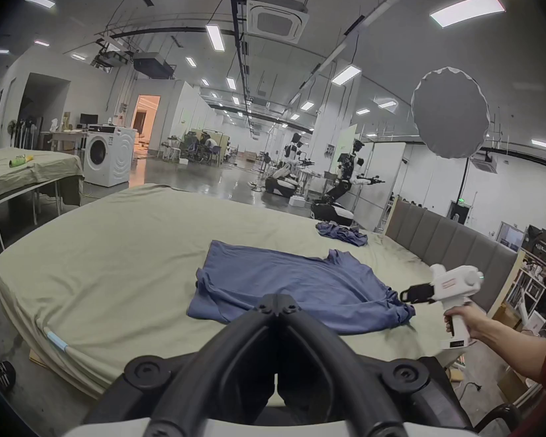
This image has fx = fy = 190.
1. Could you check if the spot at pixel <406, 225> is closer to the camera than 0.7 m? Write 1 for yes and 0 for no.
0
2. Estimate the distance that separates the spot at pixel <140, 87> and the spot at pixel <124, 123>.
1.58 m
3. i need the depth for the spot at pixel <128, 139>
2.06 m
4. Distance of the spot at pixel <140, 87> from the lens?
4.97 m
